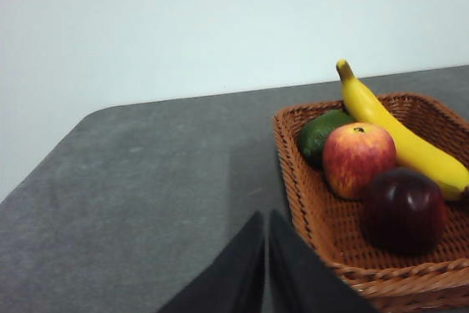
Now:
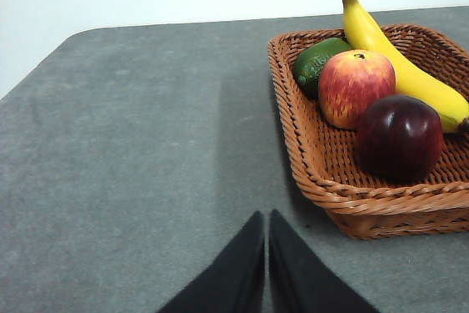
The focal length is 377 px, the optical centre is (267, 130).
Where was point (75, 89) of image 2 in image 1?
[91, 169]
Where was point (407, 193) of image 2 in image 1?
[413, 272]
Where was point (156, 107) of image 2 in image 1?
[167, 183]
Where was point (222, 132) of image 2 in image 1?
[232, 207]
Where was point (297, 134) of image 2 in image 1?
[304, 213]
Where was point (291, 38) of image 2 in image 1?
[295, 111]
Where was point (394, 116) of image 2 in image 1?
[396, 190]
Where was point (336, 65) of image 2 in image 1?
[337, 139]
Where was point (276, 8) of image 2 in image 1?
[279, 79]
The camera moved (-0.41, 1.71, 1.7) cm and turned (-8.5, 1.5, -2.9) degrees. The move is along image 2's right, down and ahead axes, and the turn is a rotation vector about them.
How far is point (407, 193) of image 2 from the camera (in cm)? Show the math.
Match in image 1: (413, 272)
Lens distortion: small
Corrected for the turn = (413, 272) rotated by (8.5, -1.5, 2.9) degrees = (390, 217)
Disparity in y = 217 - 193 = 24 px
Pixels from centre = 217 - 130 = 87 px
Depth = (focal length * move down - pixels from centre * move ahead) / disparity = (377 * 1.71 - 87 * 1.7) / 24 = (644.67 - 147.9) / 24 = 496.77 / 24 = 20.7 cm
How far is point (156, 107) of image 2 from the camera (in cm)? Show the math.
Match in image 1: (167, 183)
Lens distortion: small
Corrected for the turn = (167, 183) rotated by (8.5, -1.5, 2.9) degrees = (156, 122)
Disparity in y = 122 - 107 = 15 px
Pixels from centre = 122 - 130 = -8 px
Depth = (focal length * move down - pixels from centre * move ahead) / disparity = (377 * 1.71 - (-8) * 1.7) / 15 = (644.67 - (-13.6)) / 15 = 658.27 / 15 = 43.9 cm
